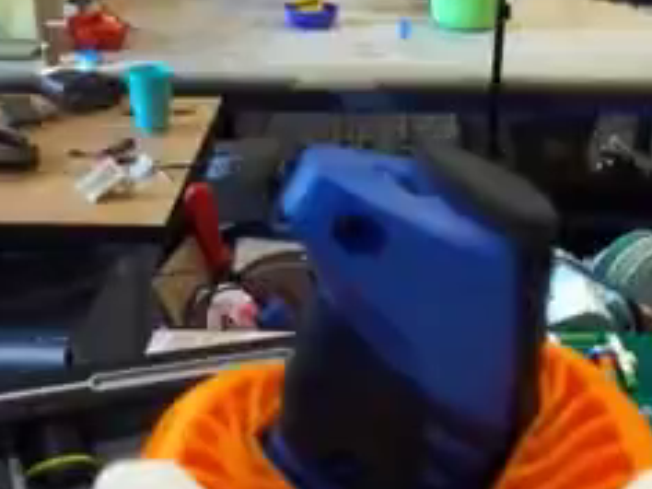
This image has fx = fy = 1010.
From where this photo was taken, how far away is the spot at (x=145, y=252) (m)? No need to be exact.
Roughly 1.7 m from the viewpoint.
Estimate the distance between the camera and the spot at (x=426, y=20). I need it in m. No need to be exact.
Looks like 2.5 m.
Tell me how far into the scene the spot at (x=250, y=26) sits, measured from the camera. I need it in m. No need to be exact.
It's 2.4 m away.
